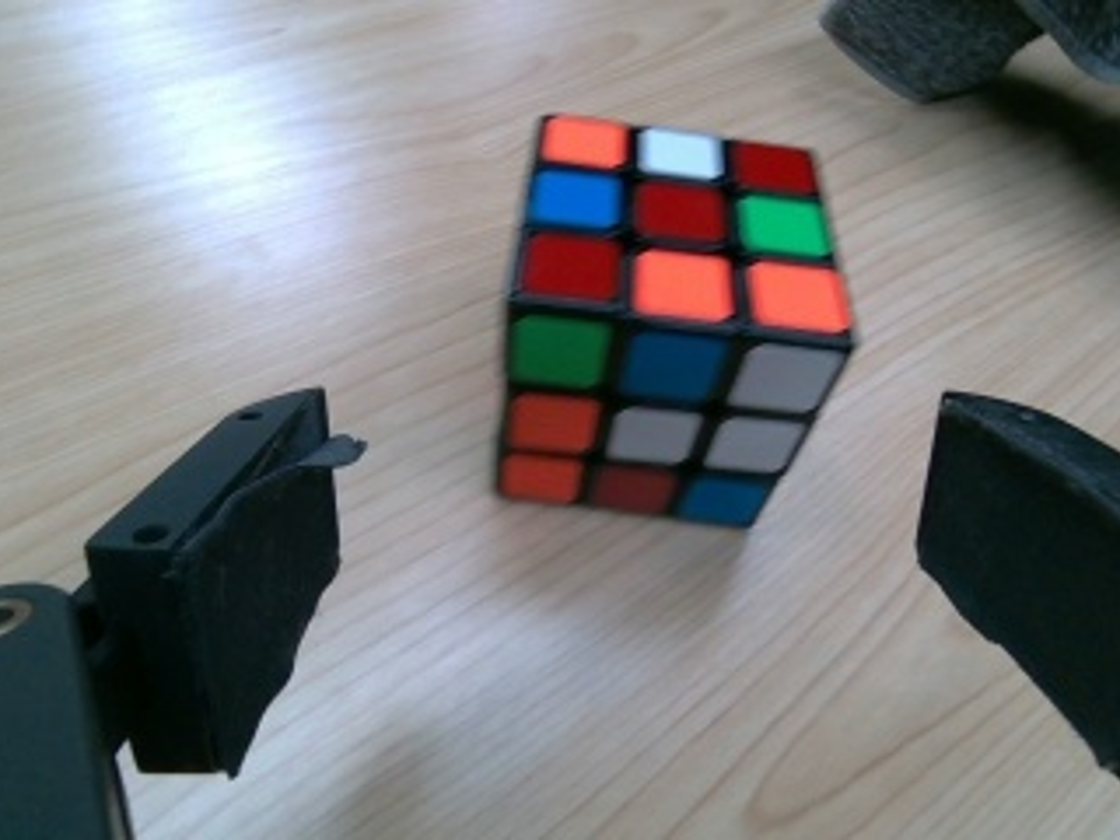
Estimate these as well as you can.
Give your best guess for how wide the cube located at [670, 316] is. Tell me briefly.
Around 0.05 meters, I'd say.
Could you estimate how far the cube located at [670, 316] is from the camera? Tell me briefly.
Around 0.12 meters.
